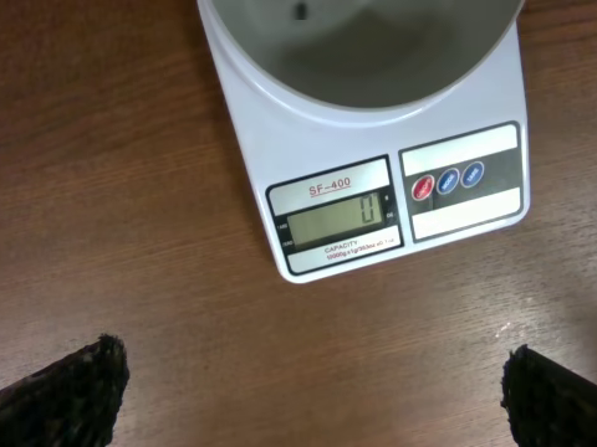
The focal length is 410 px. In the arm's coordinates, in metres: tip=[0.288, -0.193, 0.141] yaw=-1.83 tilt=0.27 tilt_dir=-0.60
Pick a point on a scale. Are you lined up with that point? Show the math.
Scale: at (246, 148)
Going straight down, the gripper lands at: (299, 237)
Gap right in the picture ~ -0.026 m
Gap up in the picture ~ 0.049 m
Picture right, in the arm's axes = (cos(yaw), sin(yaw)) = (cos(-1.83), sin(-1.83)) = (-0.256, -0.967)
Picture up, in the arm's axes = (-sin(yaw), cos(yaw)) = (0.967, -0.256)
Move = gap right * picture right + gap up * picture up = -0.026 * (-0.256, -0.967) + 0.049 * (0.967, -0.256) = (0.054, 0.013) m
Goal = tip + move = (0.288, -0.193) + (0.054, 0.013) = (0.342, -0.180) m
Distance to move = sqrt(0.054**2 + 0.013**2) = 0.056 m
Lined up (within 0.02 m)? 0.056 >= 0.02, so no
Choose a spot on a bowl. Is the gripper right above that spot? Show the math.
Bowl: at (358, 62)
Going straight down, the gripper lands at: (299, 237)
Gap right in the picture ~ 0.026 m
Gap up in the picture ~ 0.088 m
Picture right, in the arm's axes = (cos(yaw), sin(yaw)) = (cos(-1.83), sin(-1.83)) = (-0.256, -0.967)
Picture up, in the arm's axes = (-sin(yaw), cos(yaw)) = (0.967, -0.256)
Move = gap right * picture right + gap up * picture up = 0.026 * (-0.256, -0.967) + 0.088 * (0.967, -0.256) = (0.078, -0.048) m
Goal = tip + move = (0.288, -0.193) + (0.078, -0.048) = (0.366, -0.241) m
Distance to move = sqrt(0.078**2 + (-0.048)**2) = 0.092 m
Lined up (within 0.02 m)? 0.092 >= 0.02, so no
